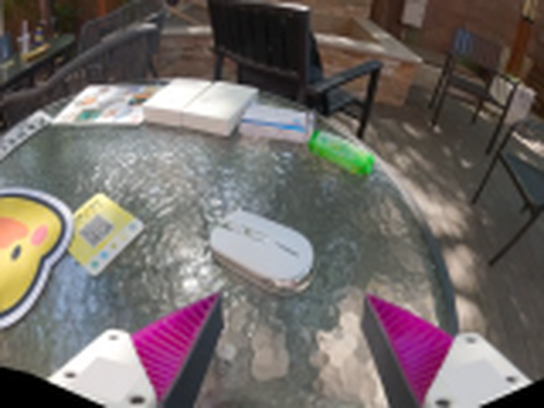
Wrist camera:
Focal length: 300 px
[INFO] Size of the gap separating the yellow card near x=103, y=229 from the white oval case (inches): 3.2in
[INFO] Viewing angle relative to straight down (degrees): 45 degrees
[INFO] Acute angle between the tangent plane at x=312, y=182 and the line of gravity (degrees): 90 degrees
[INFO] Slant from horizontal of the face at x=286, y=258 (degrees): 7 degrees
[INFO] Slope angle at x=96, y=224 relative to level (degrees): 1 degree
